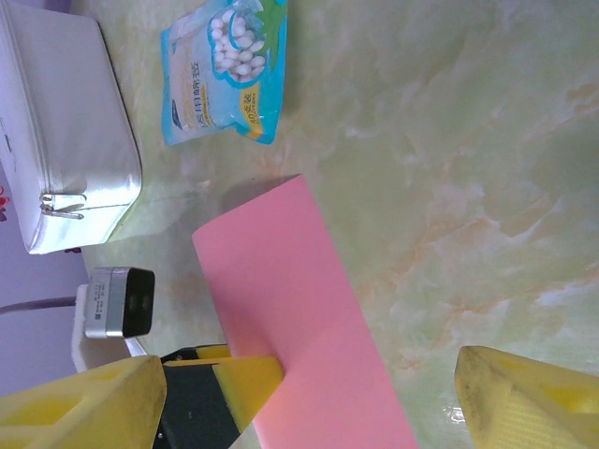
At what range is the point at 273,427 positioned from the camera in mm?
226

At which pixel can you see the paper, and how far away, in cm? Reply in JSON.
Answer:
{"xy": [282, 271], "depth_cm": 21.7}

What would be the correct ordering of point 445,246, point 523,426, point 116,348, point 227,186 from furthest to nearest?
point 227,186 → point 116,348 → point 445,246 → point 523,426

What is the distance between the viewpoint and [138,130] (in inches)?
14.76

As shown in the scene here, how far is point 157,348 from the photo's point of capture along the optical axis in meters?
0.45

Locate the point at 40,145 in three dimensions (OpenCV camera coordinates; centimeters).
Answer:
(-23.9, -7.3, 33.0)

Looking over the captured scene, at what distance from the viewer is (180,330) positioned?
386mm

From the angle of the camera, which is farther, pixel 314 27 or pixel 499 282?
pixel 314 27

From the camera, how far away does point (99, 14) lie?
401mm

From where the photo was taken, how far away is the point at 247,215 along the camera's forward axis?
225 mm

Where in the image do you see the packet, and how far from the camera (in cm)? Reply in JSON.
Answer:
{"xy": [226, 70], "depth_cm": 21.2}

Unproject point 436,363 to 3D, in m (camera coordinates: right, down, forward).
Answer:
(0.062, 0.064, 0.167)

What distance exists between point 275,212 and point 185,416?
116 millimetres

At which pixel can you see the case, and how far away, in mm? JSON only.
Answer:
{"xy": [56, 140], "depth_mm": 337}

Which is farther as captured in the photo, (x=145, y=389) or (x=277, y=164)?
(x=277, y=164)

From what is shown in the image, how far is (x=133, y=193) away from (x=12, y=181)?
20.2 centimetres

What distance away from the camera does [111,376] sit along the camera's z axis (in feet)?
0.26

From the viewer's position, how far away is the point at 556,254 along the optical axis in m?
0.13

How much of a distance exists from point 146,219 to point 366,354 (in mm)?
303

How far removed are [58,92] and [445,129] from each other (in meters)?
0.37
